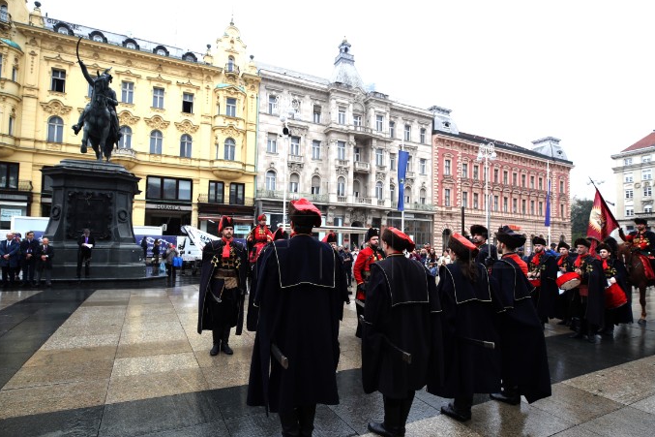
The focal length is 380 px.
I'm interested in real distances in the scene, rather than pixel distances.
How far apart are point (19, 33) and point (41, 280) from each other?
27.4 meters

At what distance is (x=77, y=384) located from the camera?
4.03m

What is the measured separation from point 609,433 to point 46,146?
1422 inches

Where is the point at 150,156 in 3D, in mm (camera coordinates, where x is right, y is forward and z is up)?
(-15315, 32165, 5331)

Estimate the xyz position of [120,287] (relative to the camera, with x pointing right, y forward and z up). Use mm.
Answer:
(-6566, 11622, -2176)

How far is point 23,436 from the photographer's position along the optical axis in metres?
2.92

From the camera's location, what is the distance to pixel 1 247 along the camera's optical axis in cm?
1141

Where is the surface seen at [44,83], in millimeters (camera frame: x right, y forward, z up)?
(-22370, 29323, 10587)

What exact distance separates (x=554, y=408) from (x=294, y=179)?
35.3 m

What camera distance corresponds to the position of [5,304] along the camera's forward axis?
27.5 ft

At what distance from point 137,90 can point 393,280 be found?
35601 mm

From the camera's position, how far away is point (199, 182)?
1331 inches

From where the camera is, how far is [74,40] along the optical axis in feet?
98.5

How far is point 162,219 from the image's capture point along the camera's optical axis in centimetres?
3243

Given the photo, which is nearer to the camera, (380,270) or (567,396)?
(380,270)

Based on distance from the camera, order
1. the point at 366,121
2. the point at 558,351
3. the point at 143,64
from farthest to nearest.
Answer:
the point at 366,121 → the point at 143,64 → the point at 558,351

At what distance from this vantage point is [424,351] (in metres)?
3.23

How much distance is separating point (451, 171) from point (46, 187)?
42.6 metres

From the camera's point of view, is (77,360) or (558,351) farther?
(558,351)

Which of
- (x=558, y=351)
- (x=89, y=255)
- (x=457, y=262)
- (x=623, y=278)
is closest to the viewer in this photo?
(x=457, y=262)

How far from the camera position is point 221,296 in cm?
547

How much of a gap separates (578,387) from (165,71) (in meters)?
37.1

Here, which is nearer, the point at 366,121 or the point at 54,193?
the point at 54,193
